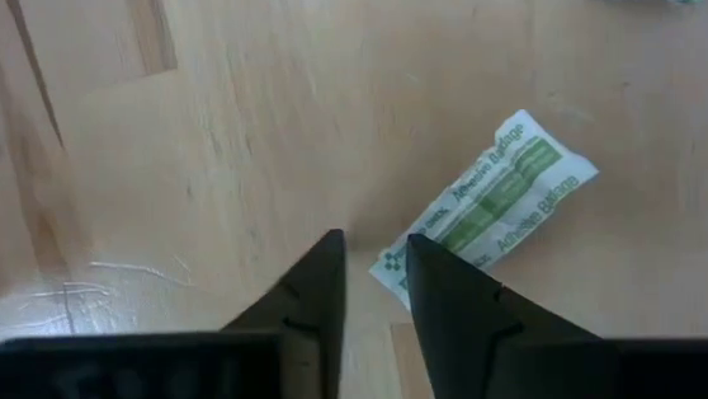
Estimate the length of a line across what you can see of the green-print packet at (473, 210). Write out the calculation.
Physical size ≈ 2.2 cm
Opposite edges: (449, 186), (511, 248)
Size in the image = √((511 − 449)² + (248 − 186)²) = 88 px
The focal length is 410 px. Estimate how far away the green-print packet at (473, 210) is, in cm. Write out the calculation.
Distance from the camera = focal length × physical size ÷ size in the image = 410 × 2.2 ÷ 88 = 10.3 cm
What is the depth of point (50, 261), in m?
0.131
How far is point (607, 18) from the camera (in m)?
0.089
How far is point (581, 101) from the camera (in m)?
0.093
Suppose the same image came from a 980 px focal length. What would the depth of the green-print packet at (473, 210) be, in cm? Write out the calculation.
Distance from the camera = focal length × physical size ÷ size in the image = 980 × 2.2 ÷ 88 = 24.5 cm
